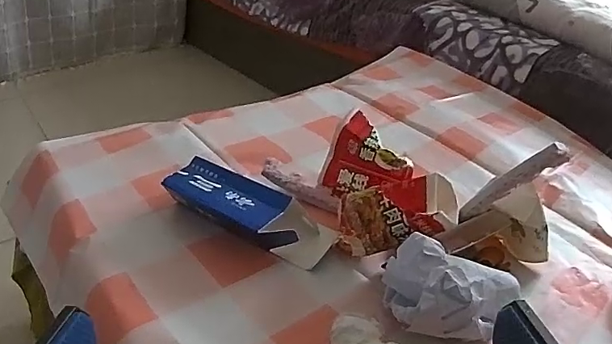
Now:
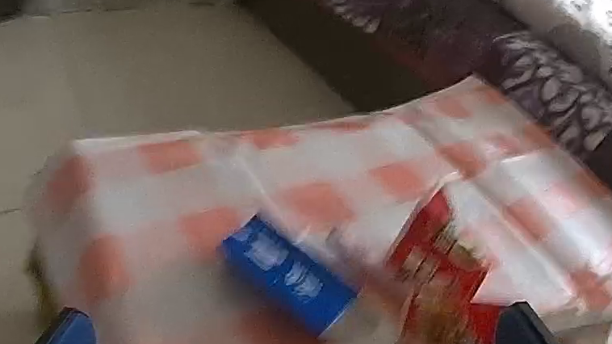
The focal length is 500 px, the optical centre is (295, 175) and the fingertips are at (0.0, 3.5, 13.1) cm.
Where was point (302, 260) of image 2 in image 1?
[240, 181]
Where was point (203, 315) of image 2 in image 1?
[157, 247]
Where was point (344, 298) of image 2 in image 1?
[281, 205]
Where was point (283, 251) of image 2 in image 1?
[223, 177]
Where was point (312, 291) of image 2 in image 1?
[250, 202]
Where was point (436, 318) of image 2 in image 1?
[361, 204]
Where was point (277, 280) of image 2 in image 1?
[218, 198]
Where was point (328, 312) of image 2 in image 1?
[266, 214]
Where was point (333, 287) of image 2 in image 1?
[269, 196]
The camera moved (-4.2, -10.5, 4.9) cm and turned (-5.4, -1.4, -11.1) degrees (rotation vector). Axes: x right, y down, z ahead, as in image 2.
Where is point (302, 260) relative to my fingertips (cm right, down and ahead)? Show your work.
Same point in image 1: (240, 181)
Lens distortion: small
Corrected for the turn = (240, 181) rotated by (5.4, 1.4, 11.1) degrees = (256, 125)
Parallax in y = 125 - 260 = -135 px
Pixels from centre = 125 - 175 = -50 px
Depth = (focal length × move down - pixels from centre × move ahead) / parallax = (500 × (-10.5) - (-50) × 4.9) / (-135) = (-5250 - (-245)) / (-135) = -5005 / (-135) = 37.1 cm
Right of the camera = (x - centre x) × depth / focal length = (302 - 295) × 37.1 / 500 = 0.5 cm
Down from the camera = (y - centre y) × depth / focal length = (260 - 175) × 37.1 / 500 = 6.3 cm
Offset = (right, down, depth) - fingertips = (0.5, 6.3, 37.1) - (0.0, 3.5, 13.1) = (0.5, 2.8, 24.0) cm
Would the fingertips close on that exact spot? no
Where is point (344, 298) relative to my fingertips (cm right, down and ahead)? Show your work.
Same point in image 1: (281, 205)
Lens distortion: small
Corrected for the turn = (281, 205) rotated by (5.4, 1.4, 11.1) degrees = (292, 156)
Parallax in y = 156 - 298 = -142 px
Pixels from centre = 156 - 175 = -19 px
Depth = (focal length × move down - pixels from centre × move ahead) / parallax = (500 × (-10.5) - (-19) × 4.9) / (-142) = (-5250 - (-93.1)) / (-142) = -5156.9 / (-142) = 36.3 cm
Right of the camera ≈ 3.6 cm
Down from the camera ≈ 9.1 cm
Offset = (right, down, depth) - fingertips = (3.6, 9.1, 36.3) - (0.0, 3.5, 13.1) = (3.6, 5.6, 23.2) cm
Would the fingertips close on that exact spot? no
